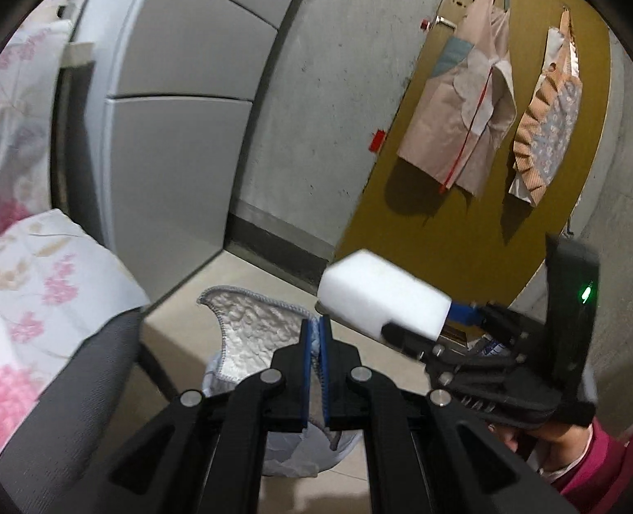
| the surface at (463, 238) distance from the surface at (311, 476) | 30.6 inches |
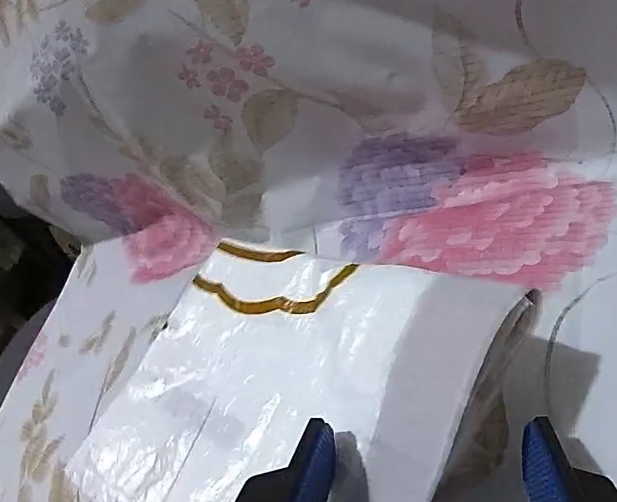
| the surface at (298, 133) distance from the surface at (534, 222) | 5.0 inches |
